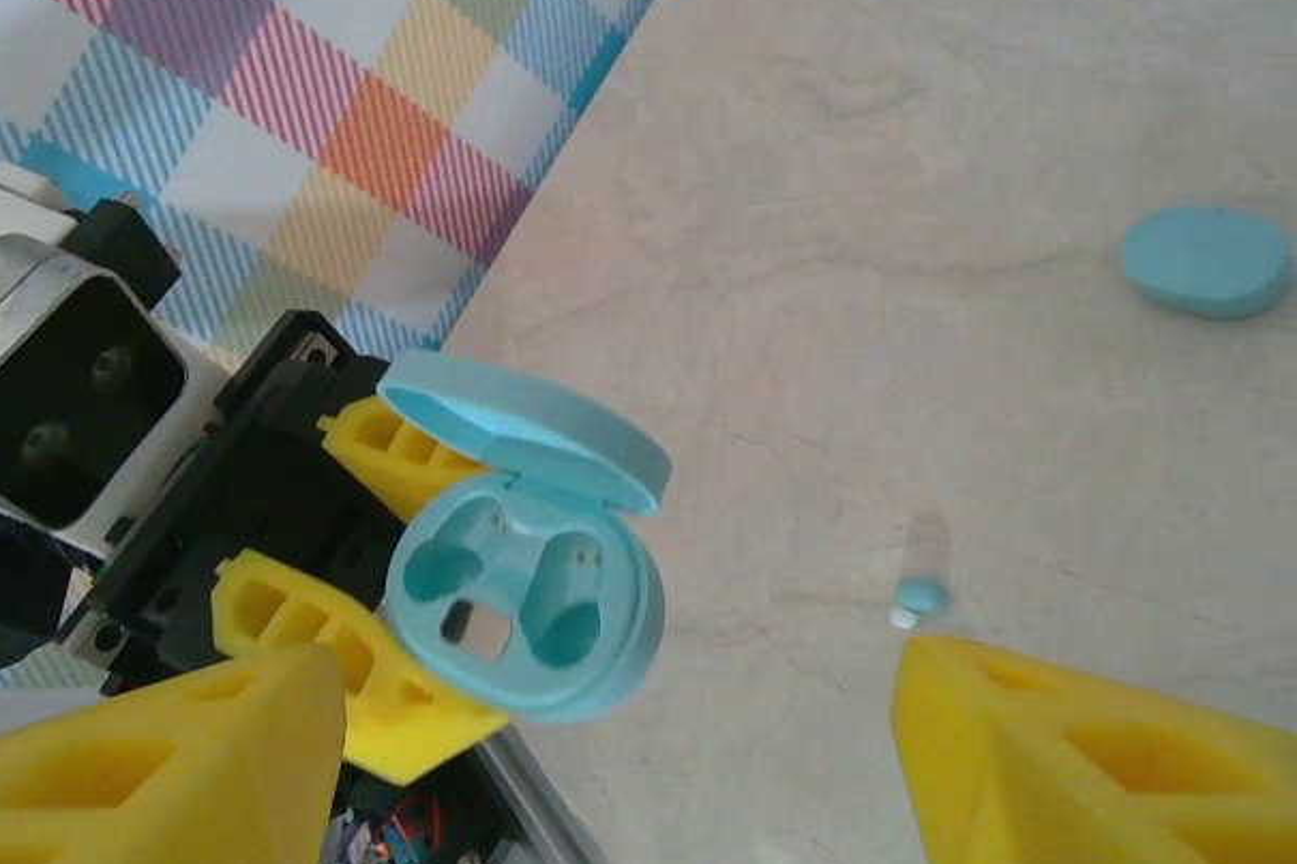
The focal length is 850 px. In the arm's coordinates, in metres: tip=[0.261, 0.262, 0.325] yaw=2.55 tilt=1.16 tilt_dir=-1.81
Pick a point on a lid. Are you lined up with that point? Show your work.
Lid: at (522, 425)
Where the gripper would land if it went straight down: (1174, 834)
Offset right in the picture ~ -0.025 m
Offset up in the picture ~ 0.045 m
Picture right, in the arm's axes = (cos(yaw), sin(yaw)) = (cos(2.55), sin(2.55)) = (-0.830, 0.558)
Picture up, in the arm's axes = (-sin(yaw), cos(yaw)) = (-0.558, -0.830)
Move = offset right * picture right + offset up * picture up = -0.025 * (-0.830, 0.558) + 0.045 * (-0.558, -0.830) = (-0.004, -0.051) m
Target = tip + move = (0.261, 0.262) + (-0.004, -0.051) = (0.257, 0.211) m
Length of the move = sqrt((-0.004)**2 + (-0.051)**2) = 0.051 m
Lined up (within 0.02 m)? 0.051 >= 0.02, so no
